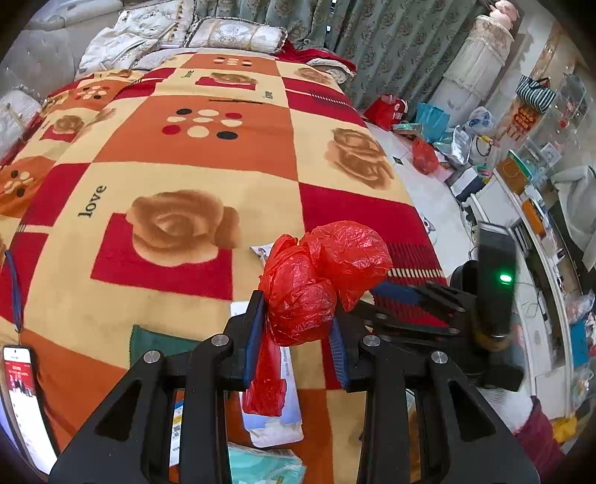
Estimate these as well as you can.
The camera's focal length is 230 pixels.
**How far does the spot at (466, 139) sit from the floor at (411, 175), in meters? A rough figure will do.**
0.78

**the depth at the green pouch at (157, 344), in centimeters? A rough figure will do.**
15

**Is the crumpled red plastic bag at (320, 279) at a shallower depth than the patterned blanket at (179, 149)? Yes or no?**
Yes.

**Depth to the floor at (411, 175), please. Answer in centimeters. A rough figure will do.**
150

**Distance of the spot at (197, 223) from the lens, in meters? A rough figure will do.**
0.24

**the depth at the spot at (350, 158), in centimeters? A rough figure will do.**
40

